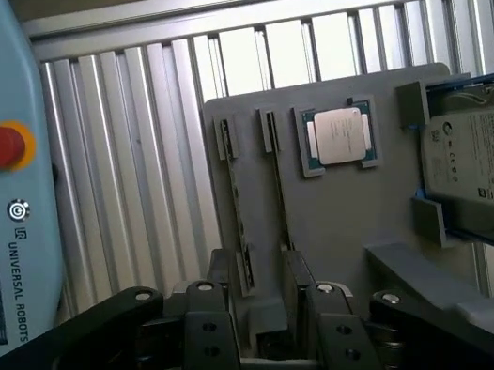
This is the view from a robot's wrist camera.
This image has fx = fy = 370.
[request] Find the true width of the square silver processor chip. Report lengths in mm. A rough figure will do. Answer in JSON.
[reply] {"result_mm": 38}
